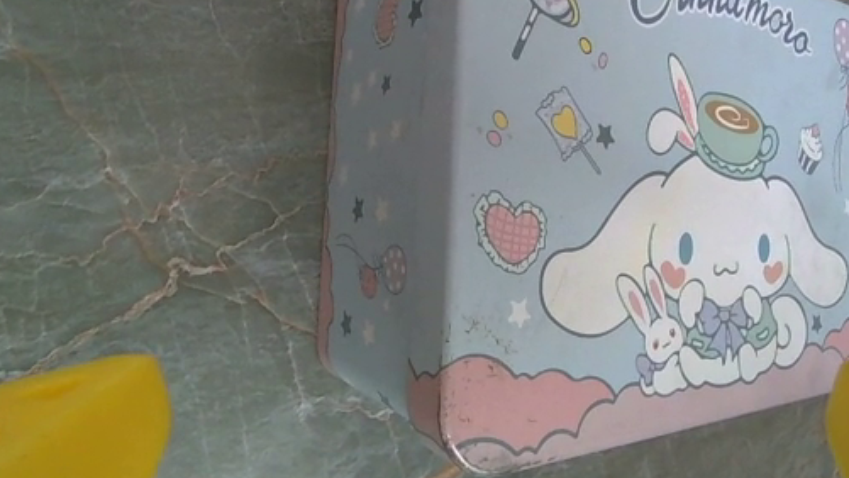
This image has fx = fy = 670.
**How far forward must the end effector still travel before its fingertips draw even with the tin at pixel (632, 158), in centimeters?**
Estimated 7.6 cm.

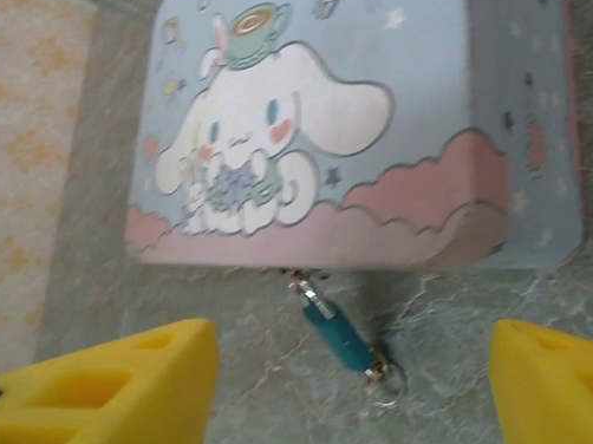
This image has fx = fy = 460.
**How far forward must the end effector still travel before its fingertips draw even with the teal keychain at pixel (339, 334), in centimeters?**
Estimated 5.4 cm.

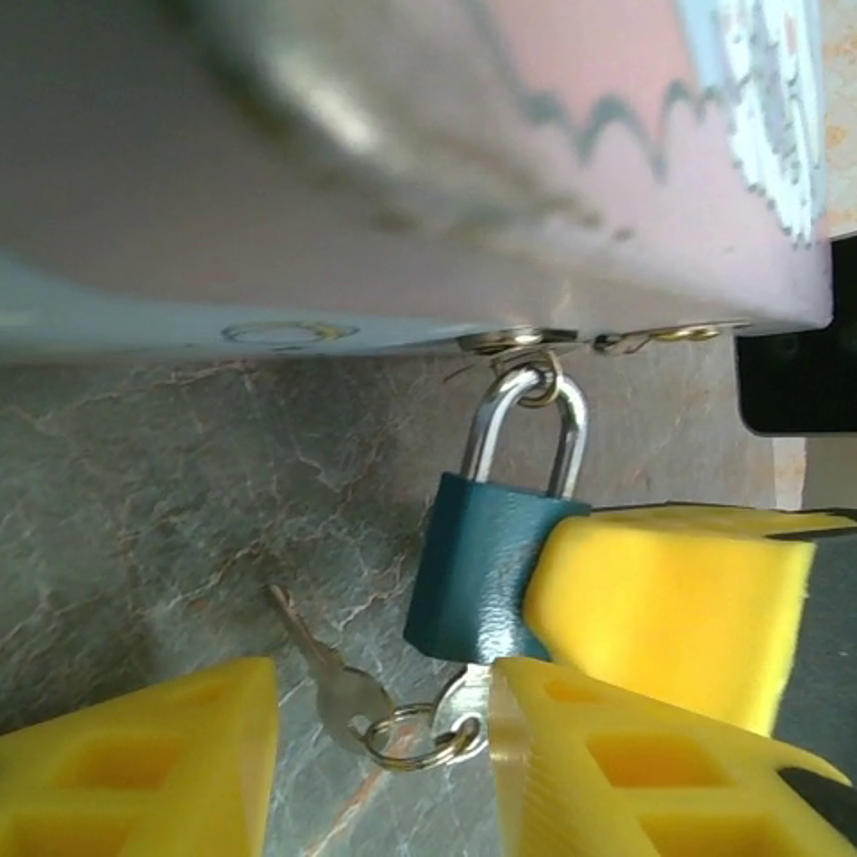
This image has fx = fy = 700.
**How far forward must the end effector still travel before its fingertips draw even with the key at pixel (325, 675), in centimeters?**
Estimated 1.3 cm.

